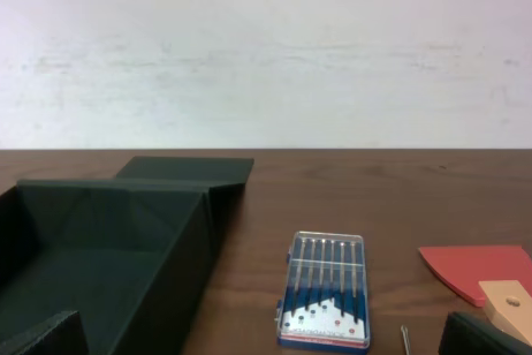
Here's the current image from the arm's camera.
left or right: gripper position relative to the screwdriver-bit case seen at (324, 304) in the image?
left
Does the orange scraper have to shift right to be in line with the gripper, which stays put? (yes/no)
no
